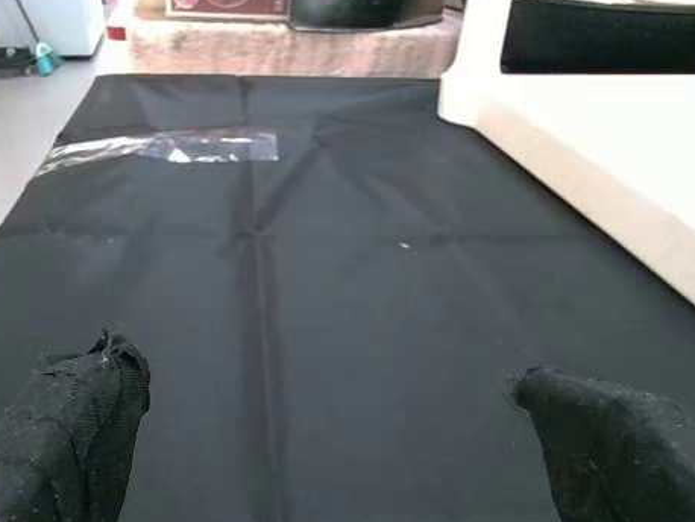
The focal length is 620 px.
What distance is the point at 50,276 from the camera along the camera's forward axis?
1.034 feet

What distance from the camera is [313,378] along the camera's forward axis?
0.882 feet

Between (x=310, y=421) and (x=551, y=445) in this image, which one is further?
(x=310, y=421)

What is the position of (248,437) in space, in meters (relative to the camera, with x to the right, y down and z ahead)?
(-0.039, 0.070, 0.237)

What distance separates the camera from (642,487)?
0.073m

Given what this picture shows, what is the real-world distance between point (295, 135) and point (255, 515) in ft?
1.186

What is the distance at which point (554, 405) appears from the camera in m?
0.094

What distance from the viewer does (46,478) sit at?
2.45 inches

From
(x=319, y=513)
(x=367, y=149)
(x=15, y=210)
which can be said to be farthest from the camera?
(x=367, y=149)

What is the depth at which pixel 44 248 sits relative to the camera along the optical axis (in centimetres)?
33.7

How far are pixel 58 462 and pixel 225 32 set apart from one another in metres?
0.930

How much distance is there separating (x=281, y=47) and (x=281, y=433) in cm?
80.1

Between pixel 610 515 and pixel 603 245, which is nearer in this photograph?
pixel 610 515

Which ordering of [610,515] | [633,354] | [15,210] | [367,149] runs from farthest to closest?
[367,149] → [15,210] → [633,354] → [610,515]

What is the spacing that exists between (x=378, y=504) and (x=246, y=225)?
0.210m

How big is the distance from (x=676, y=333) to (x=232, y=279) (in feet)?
0.731

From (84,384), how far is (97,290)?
0.251 m

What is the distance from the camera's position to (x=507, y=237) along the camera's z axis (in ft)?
1.251

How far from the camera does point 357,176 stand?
1.476 feet

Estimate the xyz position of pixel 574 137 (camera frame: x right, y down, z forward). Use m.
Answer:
(0.159, -0.087, 0.451)

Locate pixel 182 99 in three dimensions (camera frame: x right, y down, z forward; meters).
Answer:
(-0.159, -0.155, 0.588)

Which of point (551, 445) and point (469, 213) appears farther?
point (469, 213)

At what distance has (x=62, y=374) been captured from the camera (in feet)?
0.261
